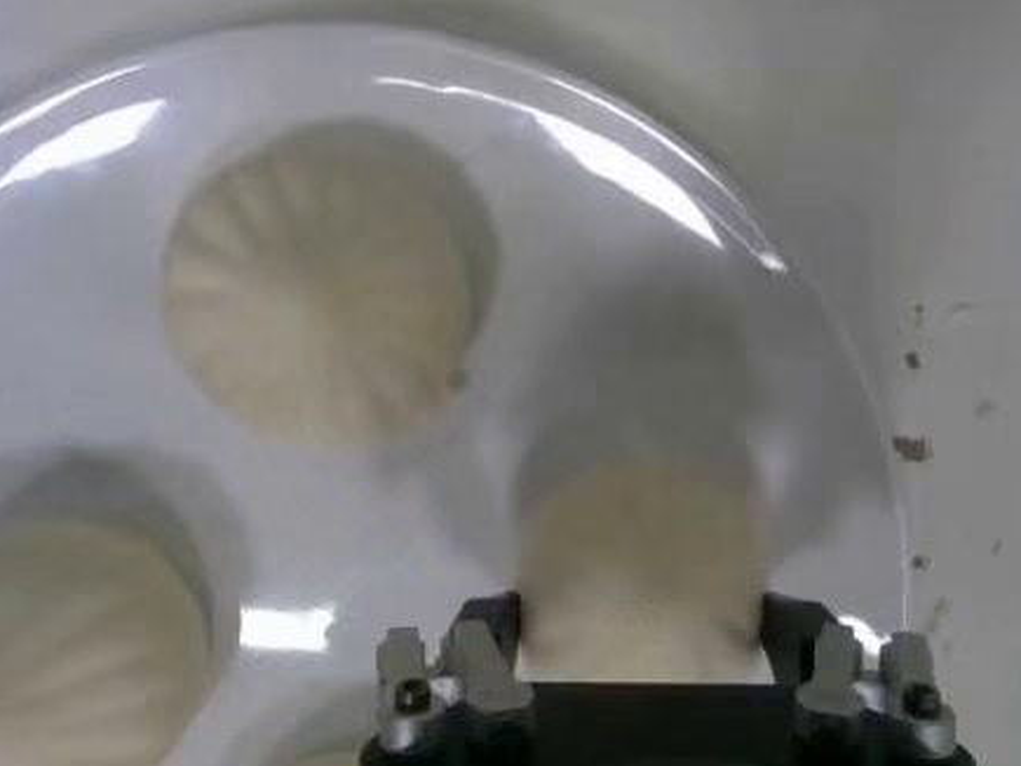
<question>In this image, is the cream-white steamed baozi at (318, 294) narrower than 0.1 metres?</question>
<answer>Yep</answer>
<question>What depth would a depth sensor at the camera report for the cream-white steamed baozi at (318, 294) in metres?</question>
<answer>0.219 metres</answer>
